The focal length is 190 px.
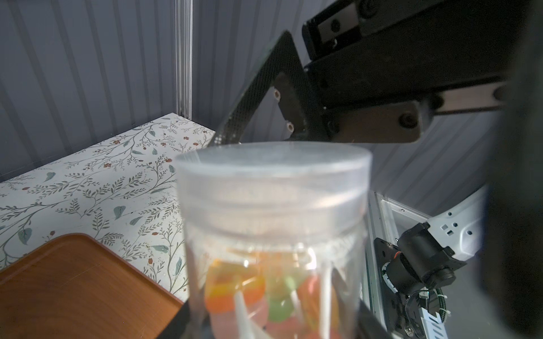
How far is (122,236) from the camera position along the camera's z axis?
337 mm

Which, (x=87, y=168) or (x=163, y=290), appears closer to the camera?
(x=163, y=290)

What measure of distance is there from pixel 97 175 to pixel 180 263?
0.901 feet

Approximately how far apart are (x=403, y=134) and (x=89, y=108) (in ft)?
2.04

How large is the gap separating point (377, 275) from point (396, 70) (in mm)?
459

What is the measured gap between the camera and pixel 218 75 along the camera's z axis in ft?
2.11

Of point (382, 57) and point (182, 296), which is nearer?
point (382, 57)

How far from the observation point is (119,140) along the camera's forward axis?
1.684 feet

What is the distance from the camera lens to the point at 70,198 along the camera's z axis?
36.0 cm

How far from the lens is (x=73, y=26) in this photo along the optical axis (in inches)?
14.58

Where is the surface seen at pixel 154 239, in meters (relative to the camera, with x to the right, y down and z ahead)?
(-0.213, 0.121, 0.348)

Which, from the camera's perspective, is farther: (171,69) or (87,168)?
(171,69)

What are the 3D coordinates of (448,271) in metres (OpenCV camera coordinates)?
(0.294, 0.159, 0.315)

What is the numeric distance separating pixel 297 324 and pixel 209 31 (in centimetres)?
71.9

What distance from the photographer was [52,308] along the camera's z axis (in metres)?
0.24

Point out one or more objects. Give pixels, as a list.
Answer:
- candies [234, 288]
- clear plastic jar [273, 223]

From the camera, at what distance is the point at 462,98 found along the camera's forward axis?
2.86 inches

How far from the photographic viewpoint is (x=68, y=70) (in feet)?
1.27
